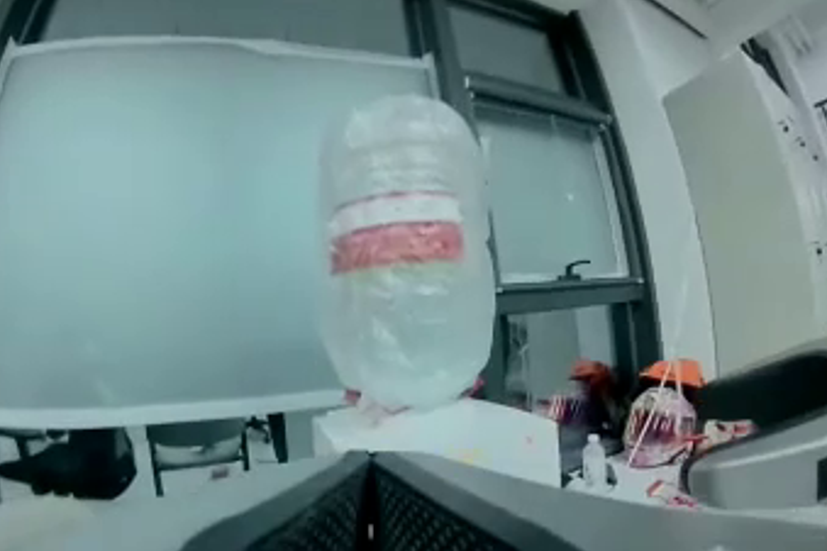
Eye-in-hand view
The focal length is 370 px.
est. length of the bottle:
43.1 centimeters
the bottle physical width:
24.5 centimeters
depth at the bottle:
47.0 centimeters
